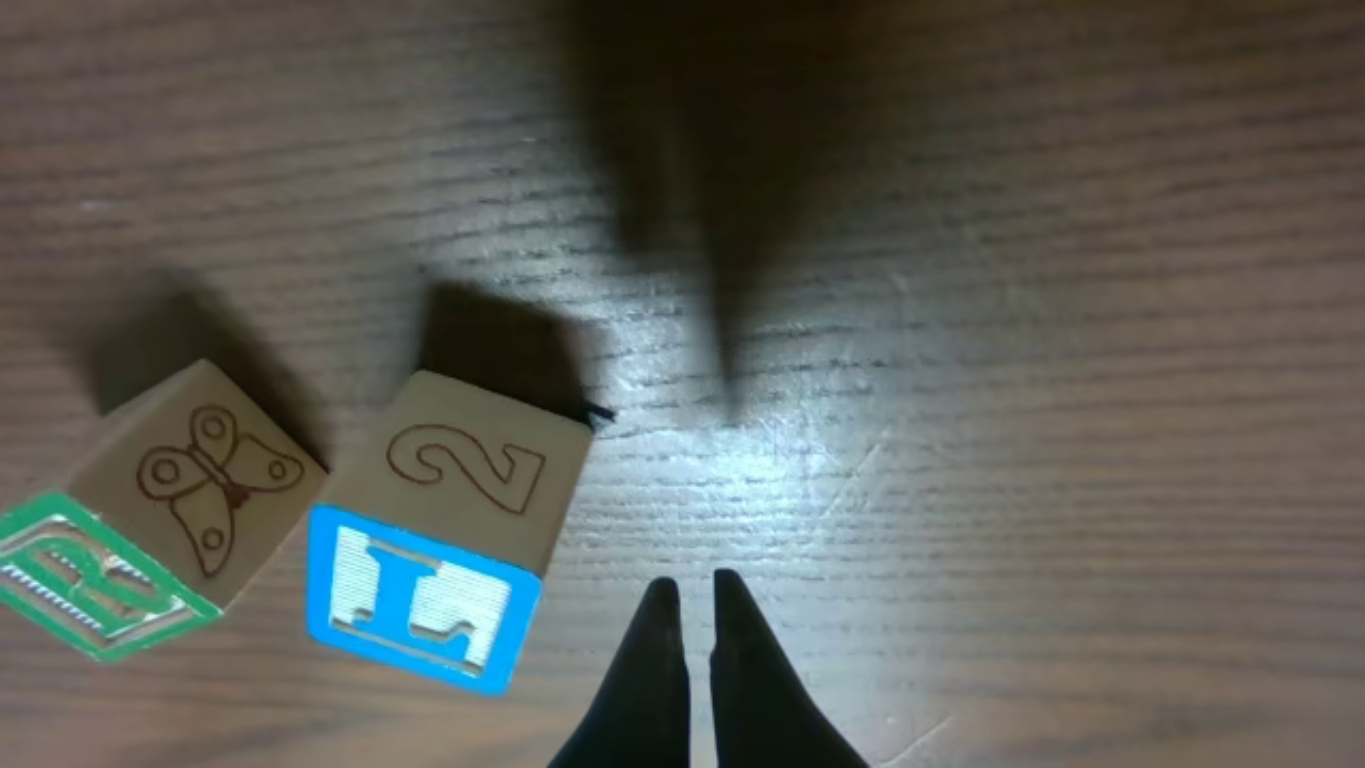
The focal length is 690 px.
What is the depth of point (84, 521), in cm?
8.8
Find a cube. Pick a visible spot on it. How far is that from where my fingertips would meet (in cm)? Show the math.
Where the fingertips would meet: at (674, 635), depth ≈ 9.5 cm
Cube: at (442, 504), depth ≈ 8.9 cm
Forward = object depth - fingertip depth = 8.9 - 9.5 = -0.6 cm
Right of the fingertips ≈ -3.0 cm
Down from the fingertips ≈ -1.9 cm
Total distance = √(forward² + right² + down²) = √((-0.6)² + (-3.0)² + (-1.9)²) = 3.6 cm
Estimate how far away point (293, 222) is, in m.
0.10
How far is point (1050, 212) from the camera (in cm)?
8.6
